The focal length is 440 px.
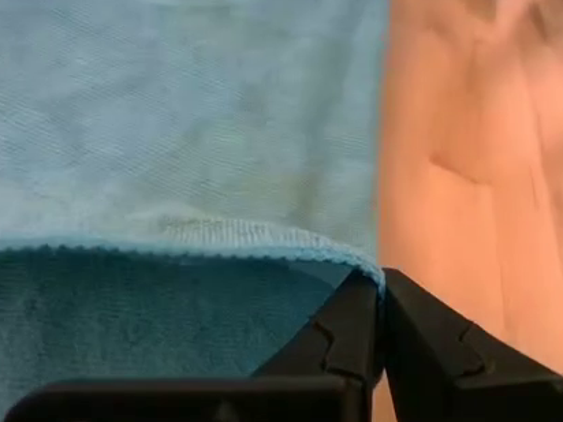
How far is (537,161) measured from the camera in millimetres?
276

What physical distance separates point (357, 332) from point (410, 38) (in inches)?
10.98

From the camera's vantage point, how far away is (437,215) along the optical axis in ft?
0.733

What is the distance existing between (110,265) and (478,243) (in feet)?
0.571

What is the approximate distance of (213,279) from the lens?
16.0cm

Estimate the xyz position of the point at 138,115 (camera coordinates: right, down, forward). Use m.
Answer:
(-0.059, -0.040, 0.194)

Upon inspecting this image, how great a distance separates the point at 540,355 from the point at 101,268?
7.70 inches

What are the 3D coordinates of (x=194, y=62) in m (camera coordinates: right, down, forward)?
(-0.041, -0.072, 0.221)

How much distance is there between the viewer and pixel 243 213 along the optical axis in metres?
0.184

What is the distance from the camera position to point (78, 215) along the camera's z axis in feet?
0.533

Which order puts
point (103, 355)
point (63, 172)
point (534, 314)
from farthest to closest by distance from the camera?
point (534, 314) > point (63, 172) > point (103, 355)

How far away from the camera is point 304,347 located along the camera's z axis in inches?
2.62

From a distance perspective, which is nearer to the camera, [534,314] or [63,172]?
[63,172]

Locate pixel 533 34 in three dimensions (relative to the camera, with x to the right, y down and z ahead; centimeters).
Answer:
(22.6, -15.9, 36.9)

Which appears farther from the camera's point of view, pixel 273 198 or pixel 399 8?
pixel 399 8

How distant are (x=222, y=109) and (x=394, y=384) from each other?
0.514 feet

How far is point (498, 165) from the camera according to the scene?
0.854ft

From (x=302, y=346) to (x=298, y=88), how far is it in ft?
0.611

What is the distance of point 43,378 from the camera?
140 mm

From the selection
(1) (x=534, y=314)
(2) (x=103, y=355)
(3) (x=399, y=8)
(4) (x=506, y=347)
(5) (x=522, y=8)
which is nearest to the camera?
(4) (x=506, y=347)

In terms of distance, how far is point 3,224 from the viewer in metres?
0.153

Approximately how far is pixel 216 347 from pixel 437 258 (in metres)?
0.116
